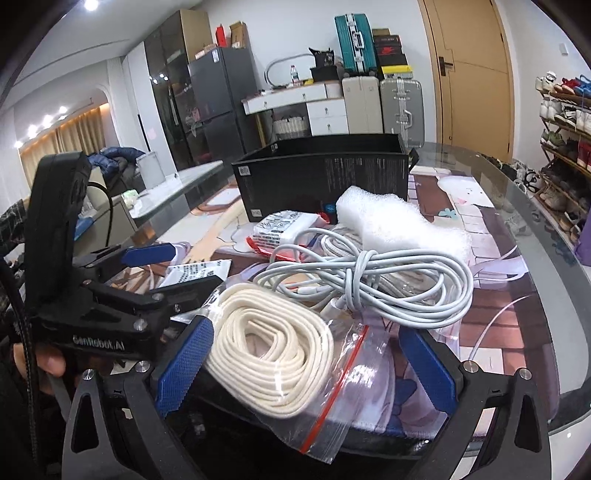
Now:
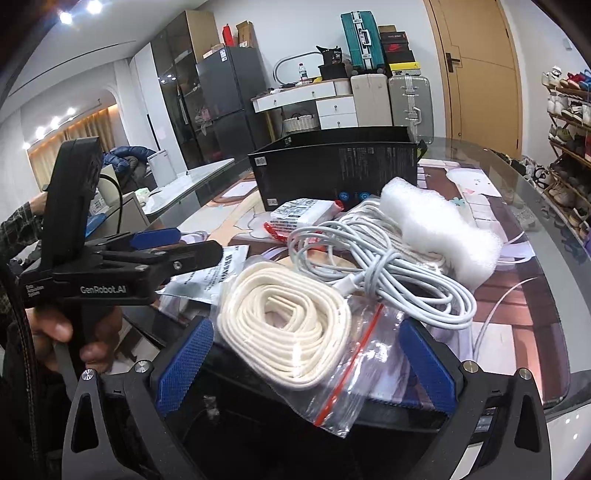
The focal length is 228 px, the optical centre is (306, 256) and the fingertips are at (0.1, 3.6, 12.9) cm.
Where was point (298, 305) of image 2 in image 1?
[279, 331]
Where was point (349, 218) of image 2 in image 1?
[333, 235]
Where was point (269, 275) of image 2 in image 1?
[248, 299]
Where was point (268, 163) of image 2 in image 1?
[252, 173]
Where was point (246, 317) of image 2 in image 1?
[227, 345]
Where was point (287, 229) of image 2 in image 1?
[270, 245]
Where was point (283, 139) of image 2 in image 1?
[270, 145]
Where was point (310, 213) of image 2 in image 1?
[294, 228]
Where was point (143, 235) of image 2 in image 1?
[134, 252]
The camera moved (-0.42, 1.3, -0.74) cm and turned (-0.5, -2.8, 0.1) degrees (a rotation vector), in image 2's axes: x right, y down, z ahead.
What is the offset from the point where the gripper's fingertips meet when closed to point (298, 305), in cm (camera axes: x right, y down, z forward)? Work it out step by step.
Same point in image 1: (279, 331)
Lens distortion: too large to triangulate
Estimated depth: about 12.9 cm
Right of the camera = (x - centre x) * depth / focal length = (298 - 306) * 12.9 / 228 = -0.5 cm
Down from the camera = (y - centre y) * depth / focal length = (305 - 256) * 12.9 / 228 = 2.8 cm
Offset = (right, down, depth) - fingertips = (-0.5, 2.8, 12.9) - (0.1, 3.6, 12.9) = (-0.6, -0.8, 0.0) cm
If I closed now, would that point be between the fingertips? yes
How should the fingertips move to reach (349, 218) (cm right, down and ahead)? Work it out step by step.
Same point in image 1: (333, 235)
Lens distortion: small
Without the rotation = (333, 235) rotated by (0.5, 2.8, -0.1) degrees = (344, 233)
Parallax in y = 233 - 218 = 15 px
Pixels from centre = 233 - 256 = -23 px
Depth = (focal length * move down - pixels from centre * move ahead) / parallax = (228 * 1.3 - (-23) * (-0.74)) / 15 = (296.4 - 17.02) / 15 = 279.38 / 15 = 18.6 cm
Right of the camera = (x - centre x) * depth / focal length = (349 - 306) * 18.6 / 228 = 3.5 cm
Down from the camera = (y - centre y) * depth / focal length = (218 - 256) * 18.6 / 228 = -3.1 cm
Offset = (right, down, depth) - fingertips = (3.5, -3.1, 18.6) - (0.1, 3.6, 12.9) = (3.4, -6.7, 5.7) cm
If I closed now, would that point be between the fingertips? no
